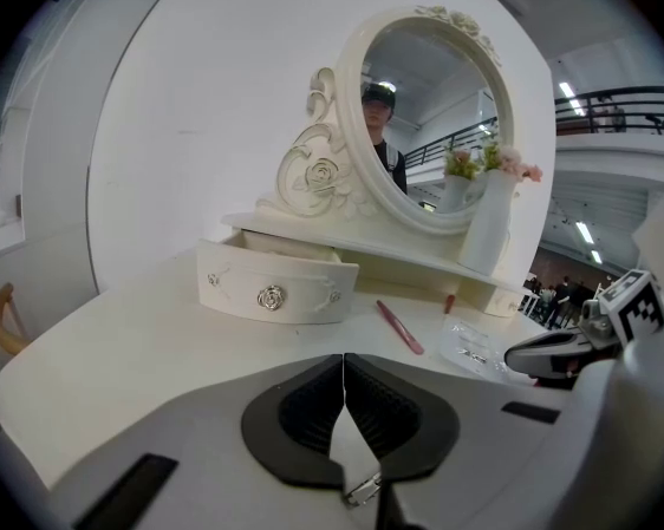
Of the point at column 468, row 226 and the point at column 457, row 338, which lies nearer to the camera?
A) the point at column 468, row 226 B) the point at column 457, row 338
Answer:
B
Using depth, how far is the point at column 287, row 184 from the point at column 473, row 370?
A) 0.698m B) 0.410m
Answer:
B
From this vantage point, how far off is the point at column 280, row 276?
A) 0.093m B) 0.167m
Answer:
B
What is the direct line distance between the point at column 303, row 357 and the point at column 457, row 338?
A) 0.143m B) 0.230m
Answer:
B
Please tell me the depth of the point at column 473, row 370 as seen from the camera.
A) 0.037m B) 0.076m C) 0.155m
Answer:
C
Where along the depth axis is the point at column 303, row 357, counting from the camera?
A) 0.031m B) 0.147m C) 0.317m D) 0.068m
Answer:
B
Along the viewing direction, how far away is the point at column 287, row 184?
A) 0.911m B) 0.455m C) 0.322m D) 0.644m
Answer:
C
